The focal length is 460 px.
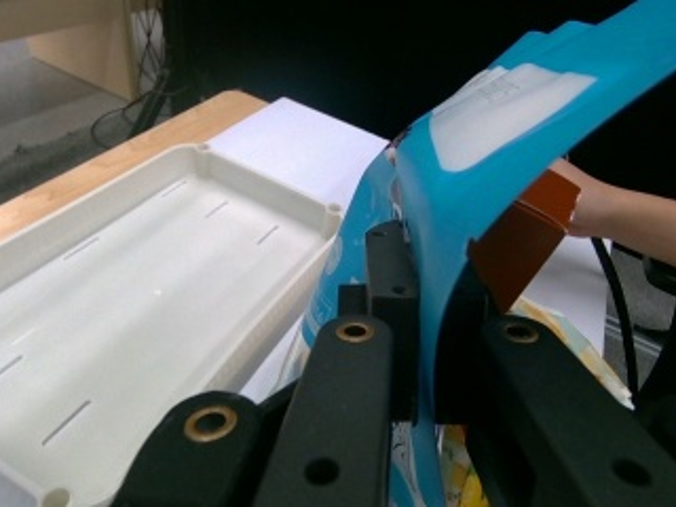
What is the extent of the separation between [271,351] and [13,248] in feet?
0.71

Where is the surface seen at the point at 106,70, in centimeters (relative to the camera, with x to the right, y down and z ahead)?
(-94.2, -74.7, 191.2)

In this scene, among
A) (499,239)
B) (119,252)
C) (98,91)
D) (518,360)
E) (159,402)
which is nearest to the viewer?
(518,360)

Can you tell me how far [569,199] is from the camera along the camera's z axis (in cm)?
25.0

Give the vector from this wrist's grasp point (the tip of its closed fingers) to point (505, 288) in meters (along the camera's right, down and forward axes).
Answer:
(0.083, 0.018, 0.152)

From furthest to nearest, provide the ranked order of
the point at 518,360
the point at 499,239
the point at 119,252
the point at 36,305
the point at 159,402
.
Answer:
the point at 119,252 → the point at 36,305 → the point at 159,402 → the point at 499,239 → the point at 518,360

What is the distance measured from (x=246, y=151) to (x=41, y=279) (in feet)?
0.89

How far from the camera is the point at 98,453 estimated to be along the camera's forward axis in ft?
0.97

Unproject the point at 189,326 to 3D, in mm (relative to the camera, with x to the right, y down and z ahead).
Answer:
(-120, 59, 376)

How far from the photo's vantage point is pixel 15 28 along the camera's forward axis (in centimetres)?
145.8

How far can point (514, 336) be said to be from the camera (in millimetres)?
74

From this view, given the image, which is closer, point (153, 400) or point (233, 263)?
point (153, 400)

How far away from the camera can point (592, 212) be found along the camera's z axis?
0.43 m

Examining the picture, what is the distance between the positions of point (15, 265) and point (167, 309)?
0.12 meters

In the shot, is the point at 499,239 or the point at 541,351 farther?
the point at 499,239

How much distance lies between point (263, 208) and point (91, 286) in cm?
18.0

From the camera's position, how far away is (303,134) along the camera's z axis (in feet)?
2.04

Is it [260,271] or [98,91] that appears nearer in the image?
[260,271]

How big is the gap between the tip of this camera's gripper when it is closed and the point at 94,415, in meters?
0.29

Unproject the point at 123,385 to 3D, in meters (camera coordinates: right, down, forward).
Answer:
(-0.152, 0.094, 0.332)

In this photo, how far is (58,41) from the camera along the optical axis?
191.8 centimetres

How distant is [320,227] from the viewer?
1.554ft

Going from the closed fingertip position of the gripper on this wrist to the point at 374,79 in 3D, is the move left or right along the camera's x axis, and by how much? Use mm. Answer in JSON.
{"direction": "right", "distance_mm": 72}

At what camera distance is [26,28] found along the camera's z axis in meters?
1.49

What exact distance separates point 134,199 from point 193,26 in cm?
130.6

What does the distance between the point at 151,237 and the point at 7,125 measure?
164.3 cm

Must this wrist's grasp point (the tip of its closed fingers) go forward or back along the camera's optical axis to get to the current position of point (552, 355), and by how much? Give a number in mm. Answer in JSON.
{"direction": "back", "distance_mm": 45}
